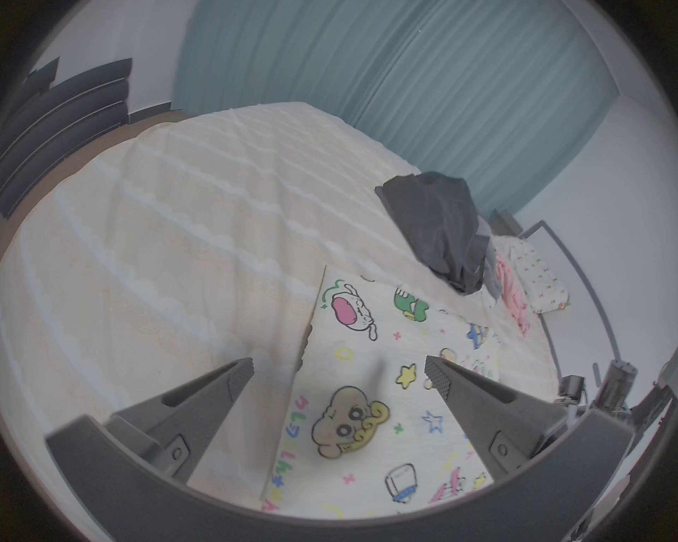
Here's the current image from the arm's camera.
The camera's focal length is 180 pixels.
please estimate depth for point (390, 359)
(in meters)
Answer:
Roughly 0.136 m.
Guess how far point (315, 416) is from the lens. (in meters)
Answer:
0.093 m from the camera.
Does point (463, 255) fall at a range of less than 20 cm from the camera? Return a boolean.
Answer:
false
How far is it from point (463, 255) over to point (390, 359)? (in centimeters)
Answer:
Close to 26.7 cm.
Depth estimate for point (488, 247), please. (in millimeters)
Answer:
It's 373 mm away.
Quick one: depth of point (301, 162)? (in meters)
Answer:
It's about 0.329 m away.
